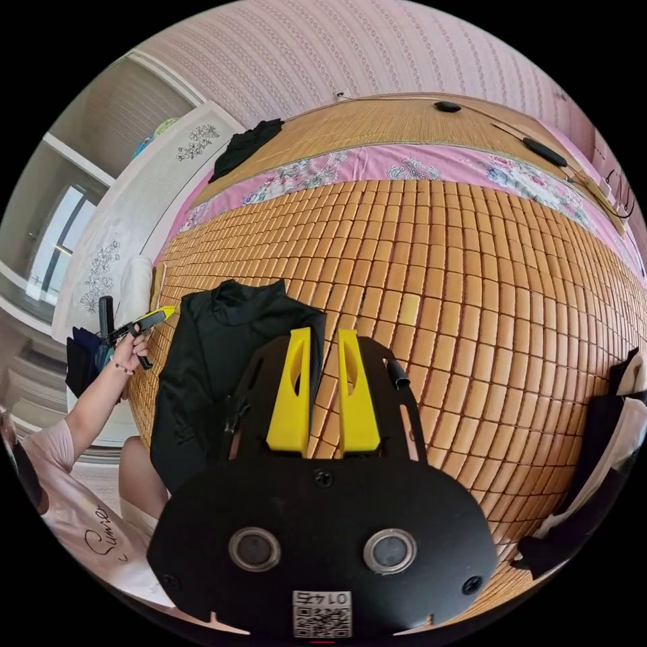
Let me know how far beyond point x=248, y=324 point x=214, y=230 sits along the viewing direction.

Around 9.6 in deeper.

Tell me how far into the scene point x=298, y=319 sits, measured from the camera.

Approximately 12.9 in.

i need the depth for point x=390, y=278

I'd say 11.1 in.

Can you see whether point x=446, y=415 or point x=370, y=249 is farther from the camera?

That's point x=370, y=249.

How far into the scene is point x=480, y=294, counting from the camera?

I'd estimate 8.6 in.

